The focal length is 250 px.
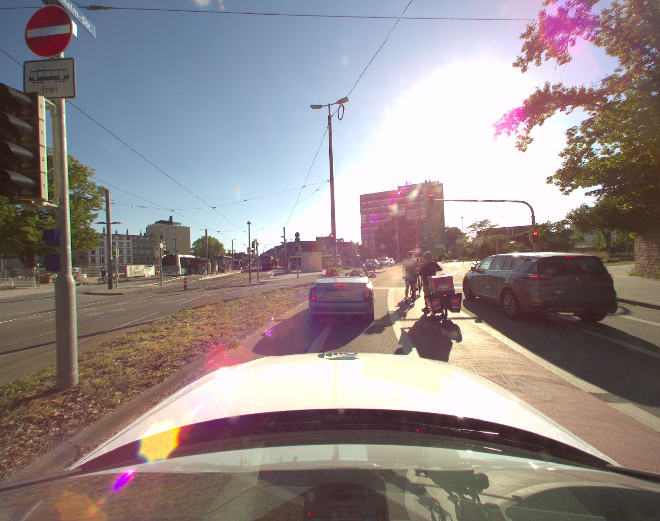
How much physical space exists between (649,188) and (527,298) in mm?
12933

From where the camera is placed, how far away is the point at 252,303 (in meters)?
8.39

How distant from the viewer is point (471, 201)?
55.0 ft

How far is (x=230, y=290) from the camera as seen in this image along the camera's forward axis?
1493 cm

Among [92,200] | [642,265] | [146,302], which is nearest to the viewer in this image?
[146,302]

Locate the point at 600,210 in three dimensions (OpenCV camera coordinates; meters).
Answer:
(15.08, -2.72, 14.02)

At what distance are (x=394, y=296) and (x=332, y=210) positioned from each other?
8.51 m

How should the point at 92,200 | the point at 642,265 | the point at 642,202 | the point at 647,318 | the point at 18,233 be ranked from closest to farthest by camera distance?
1. the point at 647,318
2. the point at 642,202
3. the point at 642,265
4. the point at 18,233
5. the point at 92,200

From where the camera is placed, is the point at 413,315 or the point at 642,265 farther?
the point at 642,265

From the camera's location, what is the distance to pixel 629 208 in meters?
12.7

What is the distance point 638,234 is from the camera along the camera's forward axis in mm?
13689

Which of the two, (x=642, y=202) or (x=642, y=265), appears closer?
(x=642, y=202)

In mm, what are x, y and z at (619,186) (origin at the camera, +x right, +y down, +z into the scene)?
(14105, -3549, 12232)

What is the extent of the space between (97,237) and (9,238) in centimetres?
933

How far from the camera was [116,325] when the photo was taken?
6.76m

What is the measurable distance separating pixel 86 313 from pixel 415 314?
439 inches

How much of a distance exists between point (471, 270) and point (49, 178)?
9644 mm

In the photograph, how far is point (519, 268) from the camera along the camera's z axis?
5999 millimetres

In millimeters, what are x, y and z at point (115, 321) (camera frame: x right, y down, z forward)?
(-6268, 1774, 7055)

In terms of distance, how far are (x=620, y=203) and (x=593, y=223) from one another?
4.78ft

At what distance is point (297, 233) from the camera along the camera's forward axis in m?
24.9

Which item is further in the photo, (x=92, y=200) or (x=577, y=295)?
(x=92, y=200)

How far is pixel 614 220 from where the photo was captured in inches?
527
